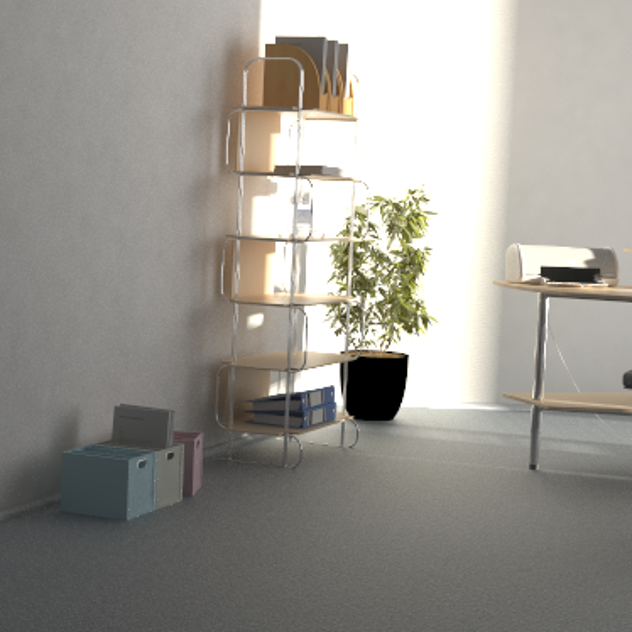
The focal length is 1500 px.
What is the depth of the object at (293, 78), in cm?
592.8
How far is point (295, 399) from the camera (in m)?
6.023
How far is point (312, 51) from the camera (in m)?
5.923
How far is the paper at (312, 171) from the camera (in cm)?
609.9
